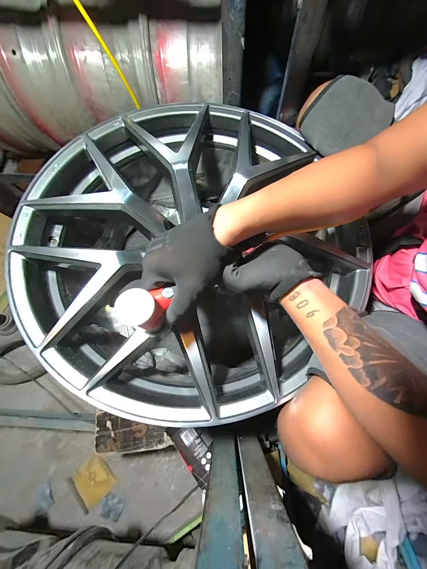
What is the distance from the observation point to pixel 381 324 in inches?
13.84

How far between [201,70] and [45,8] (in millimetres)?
403

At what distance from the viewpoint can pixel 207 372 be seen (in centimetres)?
30.0

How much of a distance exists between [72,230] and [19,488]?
2.690 ft

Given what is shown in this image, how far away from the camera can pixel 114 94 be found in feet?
1.913

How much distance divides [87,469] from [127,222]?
0.789m

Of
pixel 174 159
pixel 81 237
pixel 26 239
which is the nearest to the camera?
pixel 26 239

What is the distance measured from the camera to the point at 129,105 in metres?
0.607

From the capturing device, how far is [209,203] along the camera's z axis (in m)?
0.729

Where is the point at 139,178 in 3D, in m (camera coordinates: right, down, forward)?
(-0.198, -0.284, 0.572)

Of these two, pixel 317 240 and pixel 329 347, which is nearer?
pixel 329 347

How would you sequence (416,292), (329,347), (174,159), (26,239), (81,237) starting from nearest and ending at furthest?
(329,347) < (416,292) < (26,239) < (174,159) < (81,237)

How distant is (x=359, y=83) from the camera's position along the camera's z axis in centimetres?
37.0

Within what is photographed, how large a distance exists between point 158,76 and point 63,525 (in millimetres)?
1291

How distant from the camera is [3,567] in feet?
1.125

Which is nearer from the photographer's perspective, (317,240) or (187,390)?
(187,390)

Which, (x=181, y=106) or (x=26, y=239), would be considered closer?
(x=26, y=239)

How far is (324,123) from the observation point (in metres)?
0.381

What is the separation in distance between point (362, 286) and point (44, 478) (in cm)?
104.1

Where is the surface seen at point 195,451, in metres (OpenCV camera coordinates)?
(-0.037, 0.358, 0.433)

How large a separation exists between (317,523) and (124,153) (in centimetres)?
94.6

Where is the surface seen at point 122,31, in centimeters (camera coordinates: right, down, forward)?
(-22.4, -62.5, 53.5)

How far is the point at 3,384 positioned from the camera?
0.745 metres
